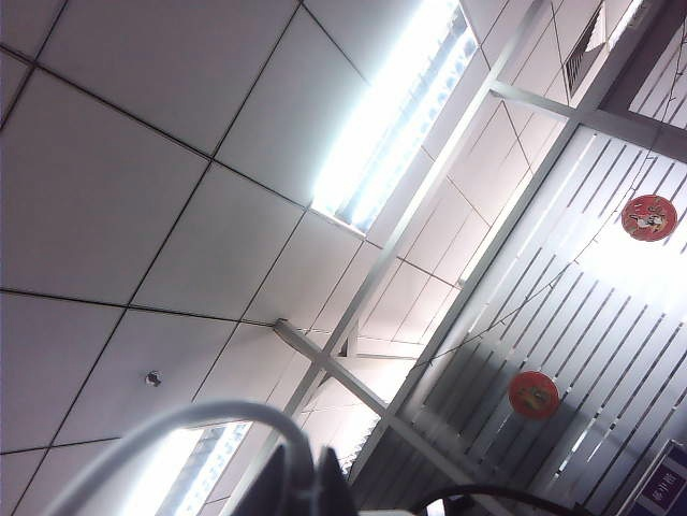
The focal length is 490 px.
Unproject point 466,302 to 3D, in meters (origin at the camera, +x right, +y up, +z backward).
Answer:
(0.448, -0.171, -1.923)

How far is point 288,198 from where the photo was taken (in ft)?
6.23

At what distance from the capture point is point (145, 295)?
1.62 m

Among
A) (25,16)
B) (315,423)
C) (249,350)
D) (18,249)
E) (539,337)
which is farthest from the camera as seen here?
(315,423)

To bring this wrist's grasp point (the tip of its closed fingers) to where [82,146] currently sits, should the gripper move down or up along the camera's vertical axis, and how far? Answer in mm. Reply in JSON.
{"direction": "up", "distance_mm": 324}

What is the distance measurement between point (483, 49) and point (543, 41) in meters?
0.48

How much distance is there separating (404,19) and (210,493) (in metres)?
2.41

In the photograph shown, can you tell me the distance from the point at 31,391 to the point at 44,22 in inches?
41.30

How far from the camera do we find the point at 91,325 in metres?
1.52

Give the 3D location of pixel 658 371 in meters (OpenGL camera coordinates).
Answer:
(0.979, -0.359, -1.569)

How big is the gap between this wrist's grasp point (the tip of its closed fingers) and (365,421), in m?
3.46

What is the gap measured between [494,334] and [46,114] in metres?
1.57

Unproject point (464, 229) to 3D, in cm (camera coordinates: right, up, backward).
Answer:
(74.3, 19.9, -325.1)

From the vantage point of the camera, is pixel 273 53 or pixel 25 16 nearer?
pixel 25 16

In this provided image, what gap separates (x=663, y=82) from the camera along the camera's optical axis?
1740 mm

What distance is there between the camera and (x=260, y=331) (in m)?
2.18

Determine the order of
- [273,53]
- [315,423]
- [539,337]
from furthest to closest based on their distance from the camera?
1. [315,423]
2. [539,337]
3. [273,53]

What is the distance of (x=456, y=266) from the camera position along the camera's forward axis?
11.280 ft

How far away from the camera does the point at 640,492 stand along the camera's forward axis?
1498mm

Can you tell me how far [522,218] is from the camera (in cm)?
189.0

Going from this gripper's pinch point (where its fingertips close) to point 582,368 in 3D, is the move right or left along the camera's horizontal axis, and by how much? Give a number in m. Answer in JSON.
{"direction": "right", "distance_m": 0.795}

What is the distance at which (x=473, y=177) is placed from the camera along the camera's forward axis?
3.01m

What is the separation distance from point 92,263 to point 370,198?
1.26m

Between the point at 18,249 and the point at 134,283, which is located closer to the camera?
the point at 18,249

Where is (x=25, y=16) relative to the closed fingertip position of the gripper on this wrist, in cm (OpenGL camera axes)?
(-68.8, 55.4, -93.7)

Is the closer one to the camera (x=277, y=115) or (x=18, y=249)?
(x=18, y=249)

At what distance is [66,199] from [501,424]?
5.147 feet
